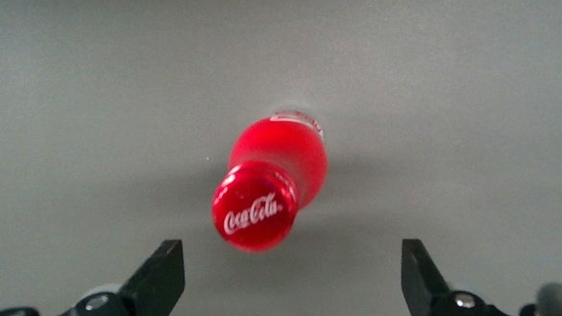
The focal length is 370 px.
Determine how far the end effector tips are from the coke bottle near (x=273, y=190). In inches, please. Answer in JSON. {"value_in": 1.0}
